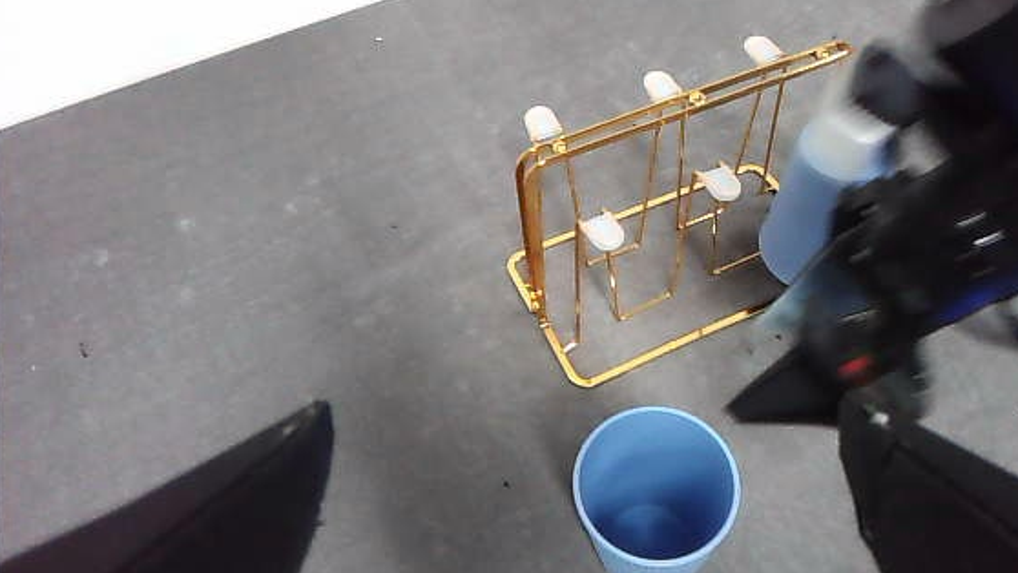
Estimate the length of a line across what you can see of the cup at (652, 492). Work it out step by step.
True span ≈ 8.7 cm
Opposite edges: (596, 550), (714, 431)
Apparent span = √((714 - 596)² + (550 - 431)²) = 168 px
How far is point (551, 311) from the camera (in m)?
0.616
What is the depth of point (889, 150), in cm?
38.4
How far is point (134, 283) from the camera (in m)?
0.638
